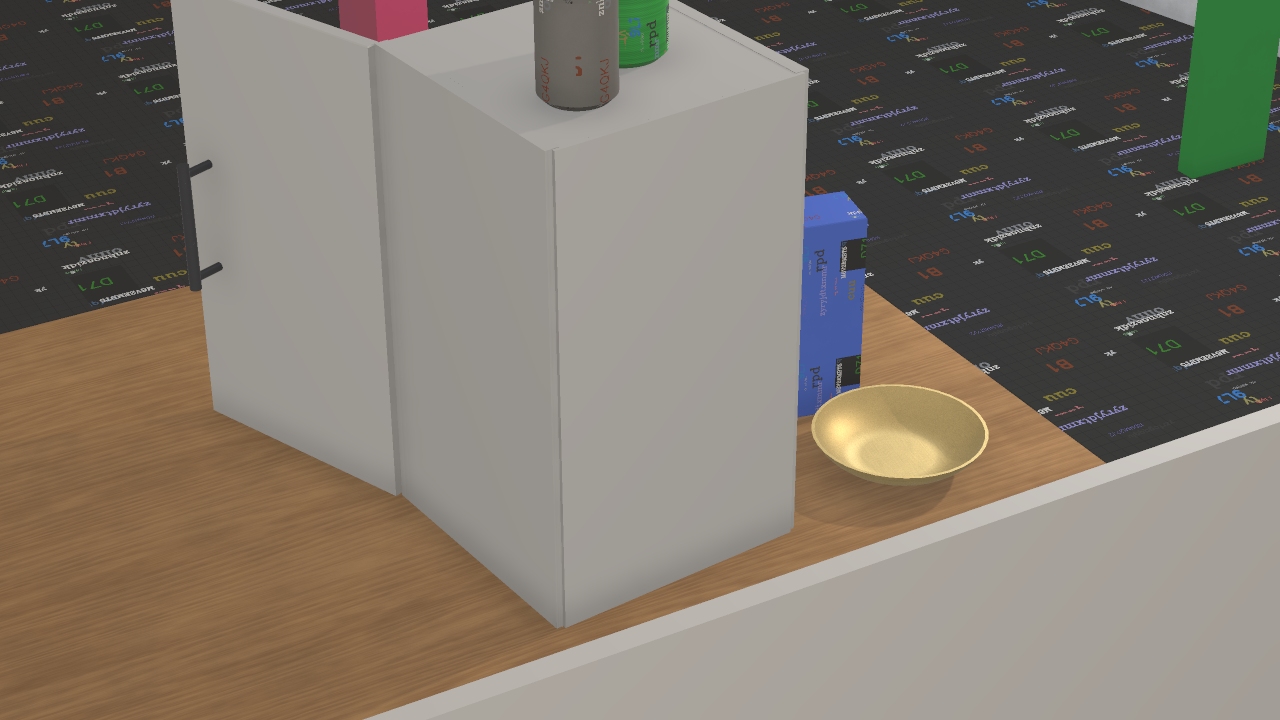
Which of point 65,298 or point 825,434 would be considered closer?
point 825,434

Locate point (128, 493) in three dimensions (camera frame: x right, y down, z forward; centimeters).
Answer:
(-45.5, 11.9, 223.7)

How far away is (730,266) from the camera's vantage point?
2.00 metres

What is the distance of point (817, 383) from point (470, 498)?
383 mm

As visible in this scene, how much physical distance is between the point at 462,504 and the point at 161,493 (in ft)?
0.96

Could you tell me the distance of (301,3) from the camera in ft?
17.43

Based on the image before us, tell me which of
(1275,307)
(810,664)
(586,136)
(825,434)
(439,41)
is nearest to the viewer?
(810,664)

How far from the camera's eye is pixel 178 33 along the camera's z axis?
84.88 inches

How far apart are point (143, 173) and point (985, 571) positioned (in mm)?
3092

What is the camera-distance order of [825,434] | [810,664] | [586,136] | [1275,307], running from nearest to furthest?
[810,664] < [586,136] < [825,434] < [1275,307]

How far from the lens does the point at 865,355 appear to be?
2441mm

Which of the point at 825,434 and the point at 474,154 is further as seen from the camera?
the point at 825,434

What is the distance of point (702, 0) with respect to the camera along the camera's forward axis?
5.32 metres

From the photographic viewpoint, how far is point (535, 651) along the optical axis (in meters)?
2.04

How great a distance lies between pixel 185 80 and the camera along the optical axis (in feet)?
7.14

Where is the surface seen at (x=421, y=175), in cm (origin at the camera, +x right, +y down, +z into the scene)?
(-17.5, -14.8, 201.6)

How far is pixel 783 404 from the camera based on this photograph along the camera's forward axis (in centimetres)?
210.7

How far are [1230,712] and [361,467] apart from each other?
0.78 metres

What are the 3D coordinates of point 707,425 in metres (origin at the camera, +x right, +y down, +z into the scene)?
(0.055, 0.054, 2.063)

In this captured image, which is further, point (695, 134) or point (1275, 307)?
point (1275, 307)

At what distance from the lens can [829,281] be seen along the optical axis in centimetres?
227.8

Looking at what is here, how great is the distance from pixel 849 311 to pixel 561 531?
422 mm

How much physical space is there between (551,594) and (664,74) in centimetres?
43.3
